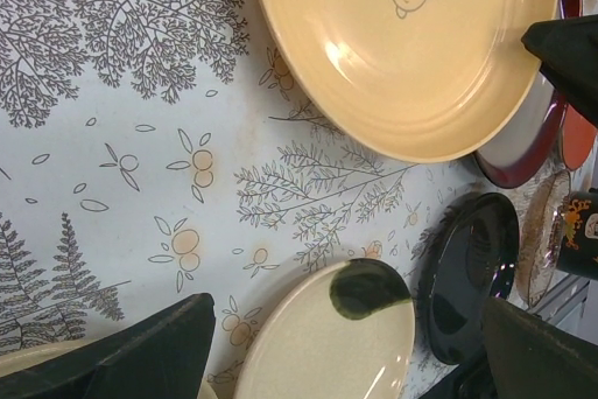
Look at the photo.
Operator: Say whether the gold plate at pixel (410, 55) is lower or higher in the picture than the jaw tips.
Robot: higher
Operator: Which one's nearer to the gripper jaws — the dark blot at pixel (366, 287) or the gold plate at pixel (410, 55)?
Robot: dark blot
